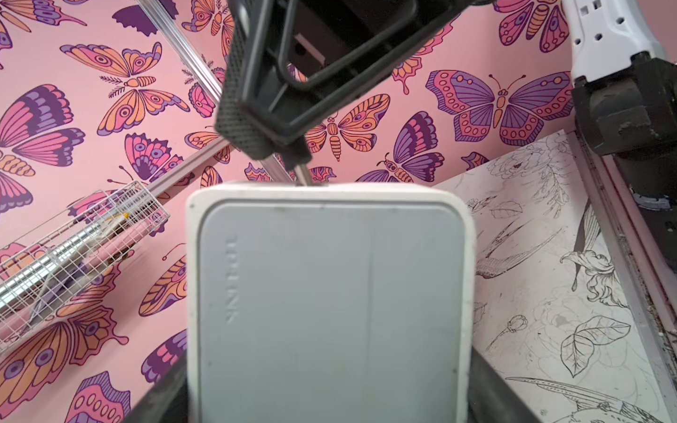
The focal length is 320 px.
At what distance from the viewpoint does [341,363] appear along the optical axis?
0.081 m

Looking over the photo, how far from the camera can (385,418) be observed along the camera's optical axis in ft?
0.274

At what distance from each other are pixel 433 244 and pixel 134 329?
0.733 m

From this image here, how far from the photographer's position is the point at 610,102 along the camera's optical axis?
1.005 ft

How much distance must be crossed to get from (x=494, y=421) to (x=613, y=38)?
0.378 metres

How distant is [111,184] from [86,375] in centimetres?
34.8

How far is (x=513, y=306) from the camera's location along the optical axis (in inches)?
15.35

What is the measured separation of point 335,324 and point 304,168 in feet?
0.124

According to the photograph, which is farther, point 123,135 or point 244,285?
point 123,135

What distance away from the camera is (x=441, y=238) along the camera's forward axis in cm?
7.9

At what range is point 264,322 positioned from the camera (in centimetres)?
7.9

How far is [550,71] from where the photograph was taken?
58.7 cm

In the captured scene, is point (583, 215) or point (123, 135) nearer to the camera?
point (583, 215)

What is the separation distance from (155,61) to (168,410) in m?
0.993

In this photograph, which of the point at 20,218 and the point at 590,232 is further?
the point at 20,218

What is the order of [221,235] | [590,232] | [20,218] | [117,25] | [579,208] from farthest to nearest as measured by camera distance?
[117,25]
[20,218]
[579,208]
[590,232]
[221,235]

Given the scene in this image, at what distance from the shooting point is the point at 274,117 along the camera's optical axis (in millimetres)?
75

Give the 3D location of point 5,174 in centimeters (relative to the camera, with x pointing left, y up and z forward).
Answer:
(62.0, 6.5, 56.5)

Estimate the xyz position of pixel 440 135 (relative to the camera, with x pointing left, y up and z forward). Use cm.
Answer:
(-23.6, 16.9, 74.0)

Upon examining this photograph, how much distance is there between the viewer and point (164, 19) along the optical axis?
85.3cm

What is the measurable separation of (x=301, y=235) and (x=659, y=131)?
1.224 feet

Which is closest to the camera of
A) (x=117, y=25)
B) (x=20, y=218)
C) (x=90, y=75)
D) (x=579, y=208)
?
(x=579, y=208)

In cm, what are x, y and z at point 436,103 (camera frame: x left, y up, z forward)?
(-21.6, 22.9, 70.0)
